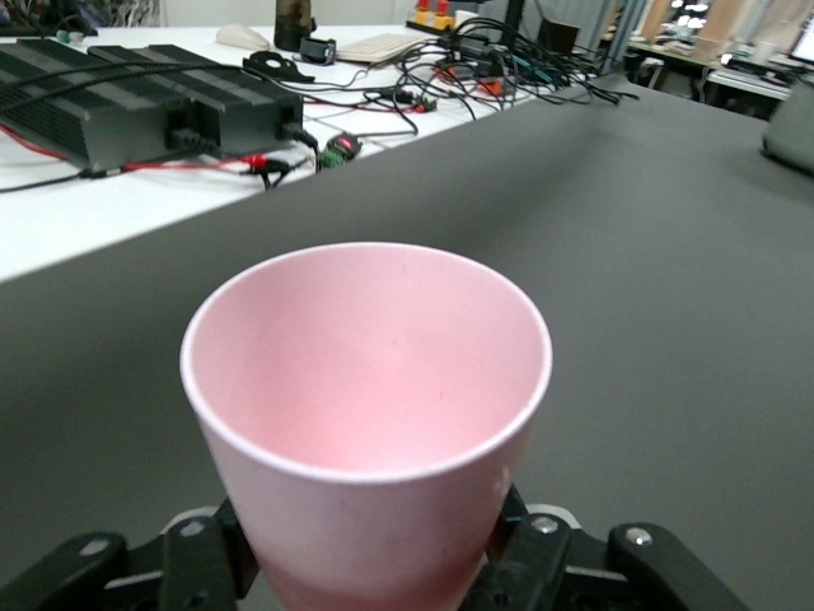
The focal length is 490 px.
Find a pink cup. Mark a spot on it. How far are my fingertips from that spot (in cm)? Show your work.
Where the fingertips would meet: at (380, 497), depth ≈ 16.4 cm
Pink cup: at (365, 381), depth ≈ 13.9 cm
Forward = object depth − fingertip depth = 13.9 − 16.4 = -2.5 cm
Right of the fingertips ≈ -0.2 cm
Down from the fingertips ≈ -4.2 cm
Straight-line distance = √(forward² + right² + down²) = √((-2.5)² + (-0.2)² + (-4.2)²) = 4.9 cm
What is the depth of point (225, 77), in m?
0.57
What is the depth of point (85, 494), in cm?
21.0
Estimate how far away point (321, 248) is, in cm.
11.9
